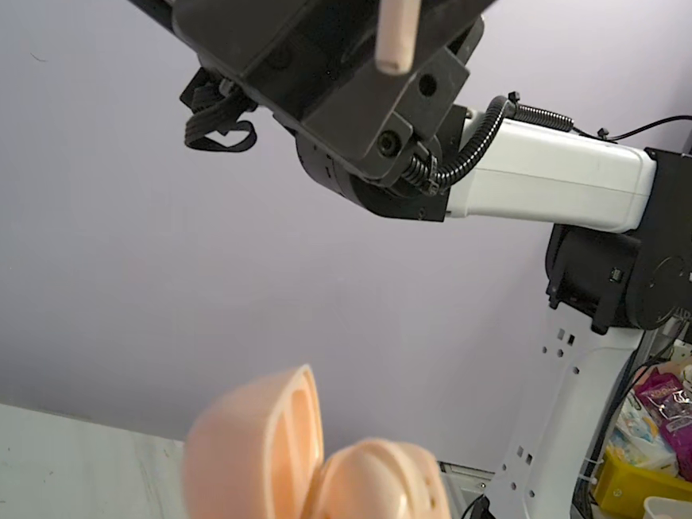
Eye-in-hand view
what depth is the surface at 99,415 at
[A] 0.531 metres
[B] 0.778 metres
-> [B] 0.778 metres
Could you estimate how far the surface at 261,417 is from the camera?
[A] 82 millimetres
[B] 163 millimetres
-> [A] 82 millimetres
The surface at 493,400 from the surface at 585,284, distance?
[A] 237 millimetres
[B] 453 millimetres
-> [B] 453 millimetres
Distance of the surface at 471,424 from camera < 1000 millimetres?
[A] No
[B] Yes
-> [B] Yes
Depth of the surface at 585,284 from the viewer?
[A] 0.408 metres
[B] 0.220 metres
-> [A] 0.408 metres
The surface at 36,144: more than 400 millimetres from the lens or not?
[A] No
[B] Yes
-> [B] Yes
